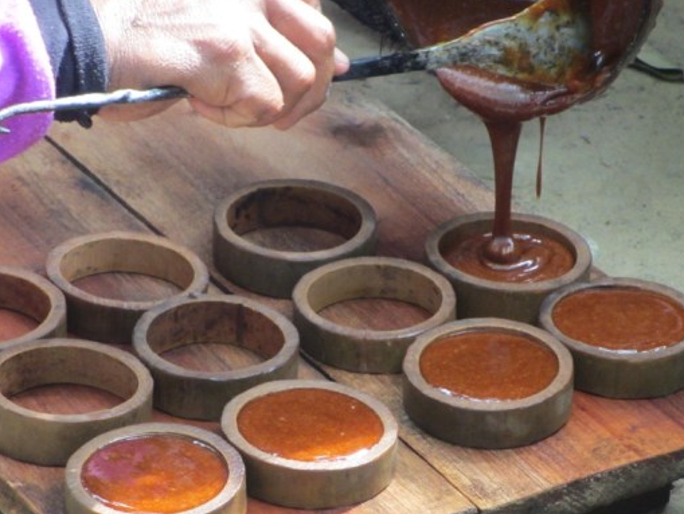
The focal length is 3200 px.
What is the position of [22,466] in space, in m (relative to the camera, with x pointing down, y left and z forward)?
(0.25, 0.38, 3.78)

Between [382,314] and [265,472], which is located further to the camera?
[382,314]

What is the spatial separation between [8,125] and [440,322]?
809 millimetres

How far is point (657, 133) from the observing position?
6.02m

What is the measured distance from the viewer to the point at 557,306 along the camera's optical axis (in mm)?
4249

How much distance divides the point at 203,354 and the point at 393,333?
0.85 feet

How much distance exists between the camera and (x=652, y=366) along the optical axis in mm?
4028

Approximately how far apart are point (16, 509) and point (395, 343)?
0.62 m

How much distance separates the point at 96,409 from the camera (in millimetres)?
3972

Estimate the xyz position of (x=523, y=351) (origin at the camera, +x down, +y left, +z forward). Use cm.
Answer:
(12, -23, 407)

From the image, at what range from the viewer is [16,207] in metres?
4.65

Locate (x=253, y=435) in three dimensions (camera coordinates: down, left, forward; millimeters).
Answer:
(211, 105, 3782)

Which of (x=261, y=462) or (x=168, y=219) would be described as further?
(x=168, y=219)

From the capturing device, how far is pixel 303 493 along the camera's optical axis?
3671 millimetres

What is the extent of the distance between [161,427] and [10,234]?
85 cm

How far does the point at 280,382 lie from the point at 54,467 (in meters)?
0.31

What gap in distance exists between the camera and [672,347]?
407 centimetres

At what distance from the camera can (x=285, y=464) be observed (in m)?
3.65

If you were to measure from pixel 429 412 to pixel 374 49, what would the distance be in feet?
8.68

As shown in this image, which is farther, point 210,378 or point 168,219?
point 168,219

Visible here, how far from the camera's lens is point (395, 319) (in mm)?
4342
